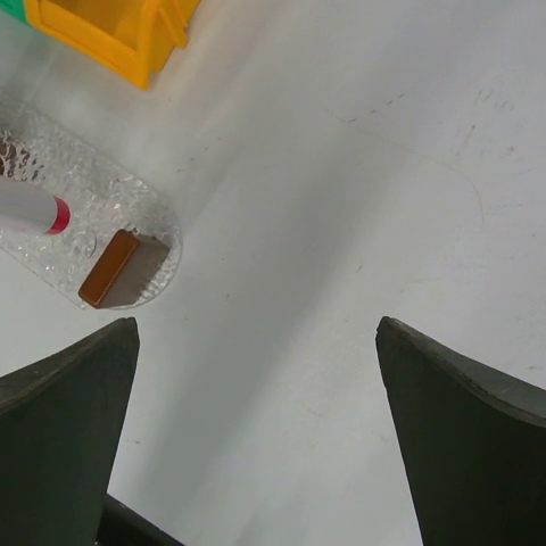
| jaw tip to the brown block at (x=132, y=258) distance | 20.0 cm |
